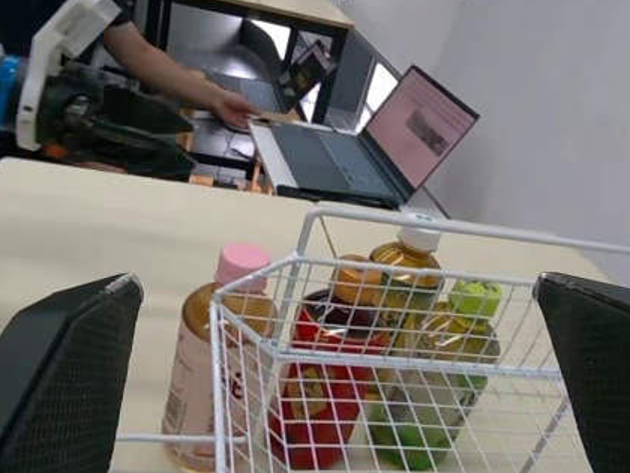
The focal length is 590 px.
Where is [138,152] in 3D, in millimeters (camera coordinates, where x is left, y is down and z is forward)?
(125, -59, 411)

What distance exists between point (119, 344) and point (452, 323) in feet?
1.048

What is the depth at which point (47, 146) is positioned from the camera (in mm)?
398

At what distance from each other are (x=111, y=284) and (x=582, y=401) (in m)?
0.074

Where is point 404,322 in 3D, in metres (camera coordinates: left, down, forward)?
(-0.057, 0.055, 0.381)

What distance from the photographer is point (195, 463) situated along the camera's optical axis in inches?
15.42

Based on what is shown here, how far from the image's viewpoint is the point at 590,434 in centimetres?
8.8

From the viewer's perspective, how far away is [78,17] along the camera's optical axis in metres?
0.370

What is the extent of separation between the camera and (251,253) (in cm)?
34.4

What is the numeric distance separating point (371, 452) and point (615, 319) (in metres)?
0.388

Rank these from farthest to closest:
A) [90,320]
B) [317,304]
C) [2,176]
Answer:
[2,176]
[317,304]
[90,320]

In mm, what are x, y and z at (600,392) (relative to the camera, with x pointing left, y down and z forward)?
(-41, 23, 85)

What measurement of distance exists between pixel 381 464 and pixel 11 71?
0.377 m

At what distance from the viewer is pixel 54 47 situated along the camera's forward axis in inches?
14.75

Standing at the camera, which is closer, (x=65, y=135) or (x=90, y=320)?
(x=90, y=320)

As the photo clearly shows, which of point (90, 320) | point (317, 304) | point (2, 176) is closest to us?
point (90, 320)

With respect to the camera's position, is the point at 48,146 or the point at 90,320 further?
the point at 48,146

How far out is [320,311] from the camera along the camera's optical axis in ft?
1.235

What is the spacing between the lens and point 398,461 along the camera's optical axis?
0.427 meters

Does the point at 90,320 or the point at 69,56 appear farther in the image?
the point at 69,56

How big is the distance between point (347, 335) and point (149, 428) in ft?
0.545

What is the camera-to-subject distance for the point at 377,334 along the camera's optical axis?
1.235ft

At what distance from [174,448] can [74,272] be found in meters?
0.225
